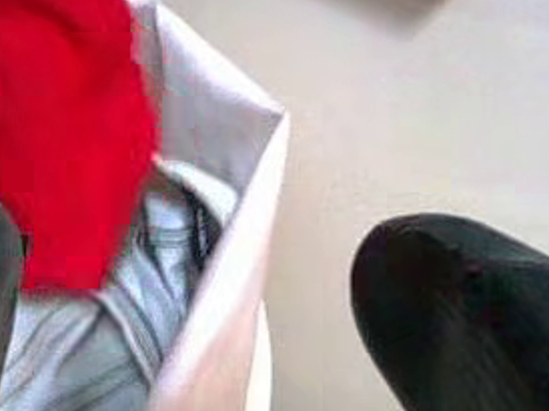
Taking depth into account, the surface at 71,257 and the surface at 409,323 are 8 in apart.
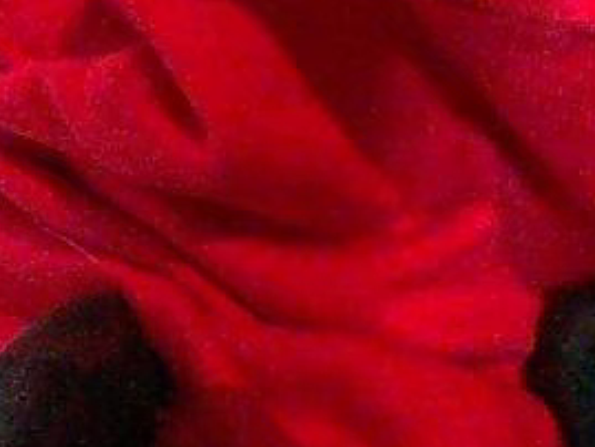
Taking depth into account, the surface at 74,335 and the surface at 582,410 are 2 in apart.
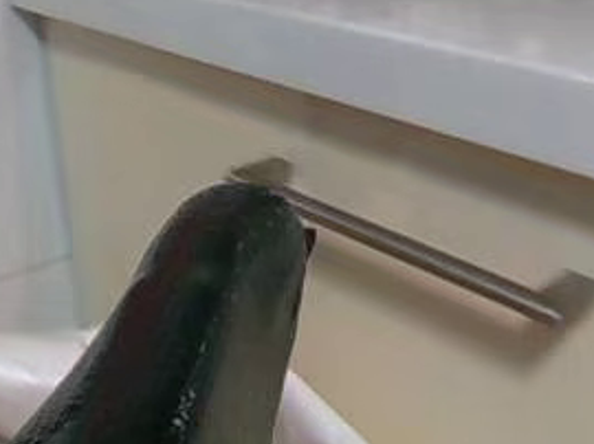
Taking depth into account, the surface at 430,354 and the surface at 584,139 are 5 in apart.
